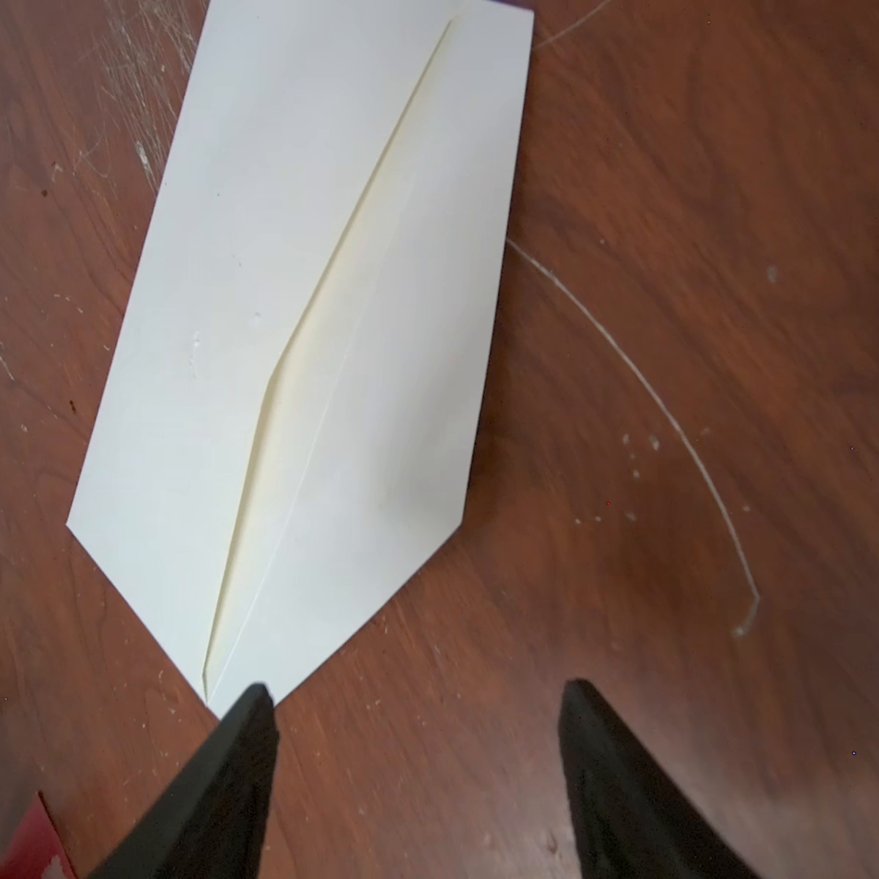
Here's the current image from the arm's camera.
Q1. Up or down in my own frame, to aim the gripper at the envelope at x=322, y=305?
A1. Up

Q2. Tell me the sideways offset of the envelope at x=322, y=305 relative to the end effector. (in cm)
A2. Left by 2.7 centimetres

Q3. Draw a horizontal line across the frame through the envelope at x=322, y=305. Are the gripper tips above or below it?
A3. Below

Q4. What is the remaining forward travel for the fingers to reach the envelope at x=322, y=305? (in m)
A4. About 0.090 metres

